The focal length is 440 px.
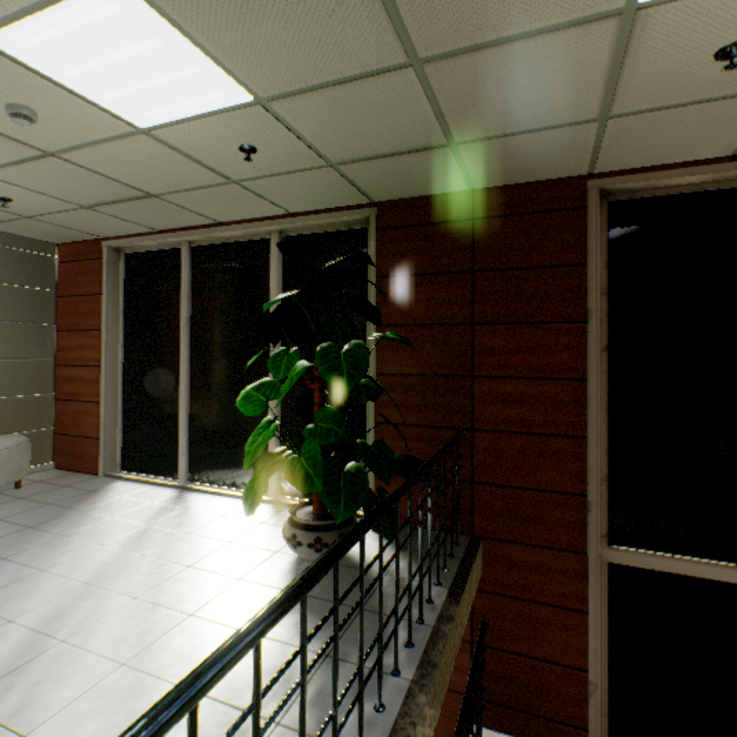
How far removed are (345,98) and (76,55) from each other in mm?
1458

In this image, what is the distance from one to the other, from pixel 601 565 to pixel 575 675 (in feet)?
3.14

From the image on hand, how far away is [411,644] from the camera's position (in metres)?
2.69

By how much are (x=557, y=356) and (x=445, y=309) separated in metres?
1.09

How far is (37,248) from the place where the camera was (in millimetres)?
6123

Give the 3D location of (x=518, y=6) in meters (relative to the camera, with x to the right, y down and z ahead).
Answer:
(0.68, -1.63, 1.90)

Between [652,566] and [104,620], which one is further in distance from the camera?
[652,566]

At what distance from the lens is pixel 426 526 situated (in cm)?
443

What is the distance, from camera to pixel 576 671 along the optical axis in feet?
13.1

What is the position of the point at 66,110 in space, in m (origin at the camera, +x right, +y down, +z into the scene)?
(-1.97, -1.69, 2.78)

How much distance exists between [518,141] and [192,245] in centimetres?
421

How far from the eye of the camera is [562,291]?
3.89 m

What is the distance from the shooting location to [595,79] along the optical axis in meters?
2.43

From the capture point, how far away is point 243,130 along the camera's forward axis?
9.90 ft

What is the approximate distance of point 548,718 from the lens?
161 inches

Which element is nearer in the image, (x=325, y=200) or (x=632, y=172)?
(x=632, y=172)

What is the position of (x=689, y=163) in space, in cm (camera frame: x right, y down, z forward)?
(260, -167, 351)

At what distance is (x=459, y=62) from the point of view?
7.51 ft

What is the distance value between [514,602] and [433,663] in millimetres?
1930

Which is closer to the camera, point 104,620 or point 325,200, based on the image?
point 104,620

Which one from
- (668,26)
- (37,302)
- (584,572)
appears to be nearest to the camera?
(668,26)

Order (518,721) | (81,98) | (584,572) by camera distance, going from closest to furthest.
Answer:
(81,98), (584,572), (518,721)

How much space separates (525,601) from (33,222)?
6.85 metres
